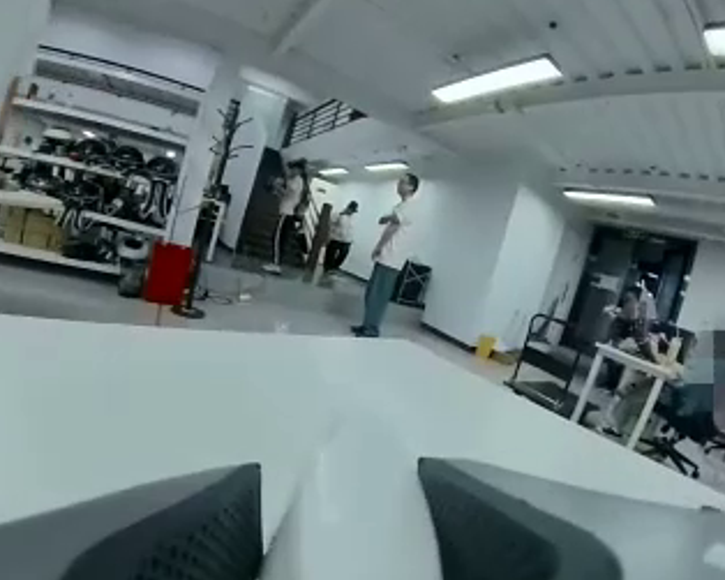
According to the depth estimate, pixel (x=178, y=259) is 2.6 m from the camera.
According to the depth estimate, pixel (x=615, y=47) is 1.7 m from the camera.
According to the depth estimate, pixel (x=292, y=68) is 3.0 m from the camera.
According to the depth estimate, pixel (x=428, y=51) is 2.5 m from the camera.
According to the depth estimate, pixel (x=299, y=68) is 3.0 m from the camera.
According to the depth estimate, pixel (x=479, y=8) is 1.9 m from the camera.
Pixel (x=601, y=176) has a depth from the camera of 3.4 m.
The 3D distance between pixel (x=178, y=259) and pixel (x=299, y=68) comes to 2.1 m.
